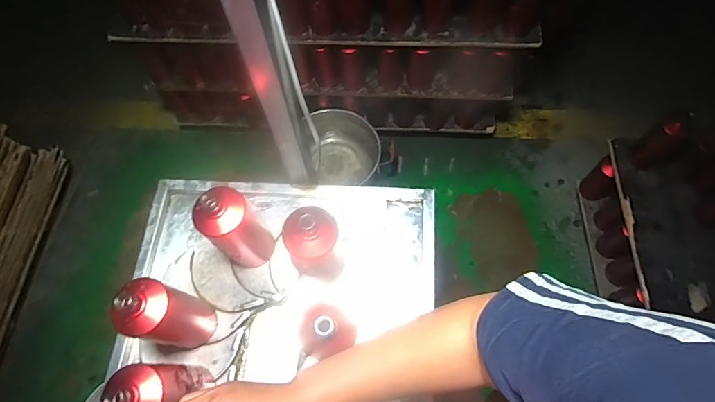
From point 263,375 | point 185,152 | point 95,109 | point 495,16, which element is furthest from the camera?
point 185,152

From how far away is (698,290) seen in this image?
1.094 m

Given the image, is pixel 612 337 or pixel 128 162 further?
pixel 128 162

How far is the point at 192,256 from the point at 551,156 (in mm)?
1334

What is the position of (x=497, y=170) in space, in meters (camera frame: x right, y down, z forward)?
(0.532, -0.117, 1.616)

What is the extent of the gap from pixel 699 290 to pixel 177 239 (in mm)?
1268

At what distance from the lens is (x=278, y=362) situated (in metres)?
0.746

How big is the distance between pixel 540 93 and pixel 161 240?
1397mm

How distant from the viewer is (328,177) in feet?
5.099

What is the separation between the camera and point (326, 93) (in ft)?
4.627

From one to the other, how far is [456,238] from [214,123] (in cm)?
102.7

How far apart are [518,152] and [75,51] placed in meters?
1.639

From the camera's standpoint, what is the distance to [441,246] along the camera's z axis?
1507 mm

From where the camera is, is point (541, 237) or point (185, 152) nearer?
point (541, 237)

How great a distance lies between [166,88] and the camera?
1485 millimetres

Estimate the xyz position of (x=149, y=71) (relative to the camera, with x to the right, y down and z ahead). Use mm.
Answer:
(-688, -429, 1409)

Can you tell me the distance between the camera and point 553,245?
1.487 meters

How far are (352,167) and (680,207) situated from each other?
994 millimetres

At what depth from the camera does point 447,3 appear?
1115 millimetres

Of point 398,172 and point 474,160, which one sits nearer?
point 474,160

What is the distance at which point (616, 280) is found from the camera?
1318mm

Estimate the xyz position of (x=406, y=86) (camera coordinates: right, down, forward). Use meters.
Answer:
(0.157, -0.365, 1.366)

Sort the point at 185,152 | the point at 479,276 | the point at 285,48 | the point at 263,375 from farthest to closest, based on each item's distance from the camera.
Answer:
1. the point at 185,152
2. the point at 479,276
3. the point at 263,375
4. the point at 285,48
